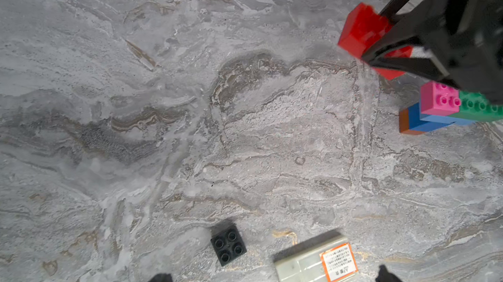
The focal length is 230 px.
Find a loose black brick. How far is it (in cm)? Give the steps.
Pixel: (228, 244)
Opposite edges: (221, 231), (235, 258)
Apparent size = √((235 − 221)² + (258 − 231)²) = 30 px
Actual size ≈ 3.3 cm
Depth = focal length × actual size / apparent size = 230 × 3.3 / 30 = 25.3 cm
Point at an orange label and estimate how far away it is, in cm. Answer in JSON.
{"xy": [340, 263], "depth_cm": 28.3}
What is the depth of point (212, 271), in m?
0.275
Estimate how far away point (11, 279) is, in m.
0.241
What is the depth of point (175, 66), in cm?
30.3
